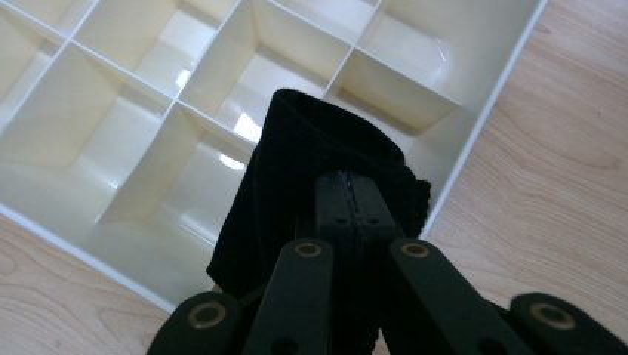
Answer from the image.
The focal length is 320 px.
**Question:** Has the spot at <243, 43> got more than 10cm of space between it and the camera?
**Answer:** yes

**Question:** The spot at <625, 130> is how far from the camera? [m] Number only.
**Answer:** 0.20

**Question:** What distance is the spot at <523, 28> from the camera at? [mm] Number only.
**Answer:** 120

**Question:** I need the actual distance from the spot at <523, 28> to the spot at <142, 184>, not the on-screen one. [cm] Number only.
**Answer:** 17

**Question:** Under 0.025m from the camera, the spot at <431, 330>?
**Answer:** no

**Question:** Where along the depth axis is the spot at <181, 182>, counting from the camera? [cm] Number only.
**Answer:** 19

